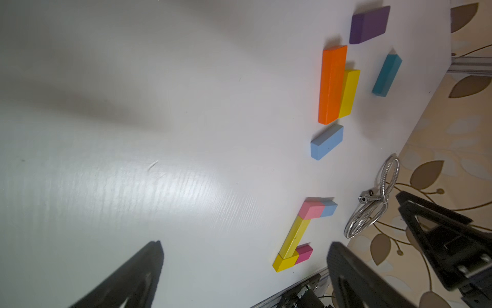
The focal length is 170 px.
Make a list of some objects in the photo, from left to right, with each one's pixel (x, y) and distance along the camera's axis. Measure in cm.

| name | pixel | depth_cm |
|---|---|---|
| yellow block | [280, 264] | 34.1 |
| yellow block | [293, 238] | 33.0 |
| pink block | [305, 251] | 39.7 |
| pink block | [309, 210] | 31.8 |
| light blue block | [320, 146] | 25.7 |
| light blue block | [330, 206] | 36.7 |
| orange block | [334, 58] | 20.2 |
| yellow block | [351, 77] | 23.3 |
| coiled metal cable | [361, 219] | 51.9 |
| purple block | [366, 26] | 21.1 |
| light blue block | [392, 63] | 28.5 |

